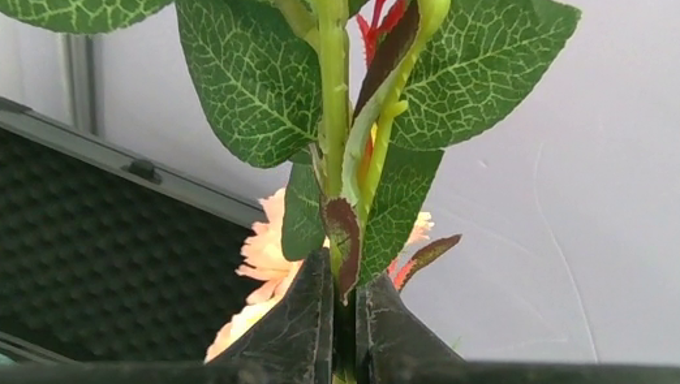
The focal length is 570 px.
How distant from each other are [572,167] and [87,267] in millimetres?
413

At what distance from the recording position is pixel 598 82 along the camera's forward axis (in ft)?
0.921

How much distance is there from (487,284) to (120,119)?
484mm

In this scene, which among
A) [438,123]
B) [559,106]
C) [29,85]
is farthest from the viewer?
[29,85]

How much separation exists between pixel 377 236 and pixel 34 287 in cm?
50.0

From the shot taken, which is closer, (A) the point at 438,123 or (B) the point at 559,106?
(A) the point at 438,123

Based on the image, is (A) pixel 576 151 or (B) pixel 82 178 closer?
(A) pixel 576 151

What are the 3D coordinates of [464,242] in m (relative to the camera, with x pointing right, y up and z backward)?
(0.083, -0.034, -0.373)

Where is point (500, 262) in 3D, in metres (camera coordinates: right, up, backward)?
(0.104, -0.045, -0.358)

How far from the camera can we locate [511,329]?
1.217 feet

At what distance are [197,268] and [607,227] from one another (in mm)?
327

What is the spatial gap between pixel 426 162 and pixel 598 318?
0.265 m

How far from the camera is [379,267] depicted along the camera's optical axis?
0.397 ft

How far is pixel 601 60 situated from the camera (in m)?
0.277

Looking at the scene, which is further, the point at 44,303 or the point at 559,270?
the point at 44,303

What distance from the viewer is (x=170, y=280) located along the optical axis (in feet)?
1.622

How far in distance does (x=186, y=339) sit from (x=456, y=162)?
30.5cm

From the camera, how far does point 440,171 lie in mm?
365

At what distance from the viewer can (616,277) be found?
0.308m

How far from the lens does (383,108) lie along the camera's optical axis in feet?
0.341

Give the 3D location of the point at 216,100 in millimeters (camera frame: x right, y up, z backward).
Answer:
(-24, 18, -111)

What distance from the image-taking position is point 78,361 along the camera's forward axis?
0.518 m

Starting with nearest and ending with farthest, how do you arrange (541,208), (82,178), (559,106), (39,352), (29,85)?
(559,106), (541,208), (82,178), (39,352), (29,85)
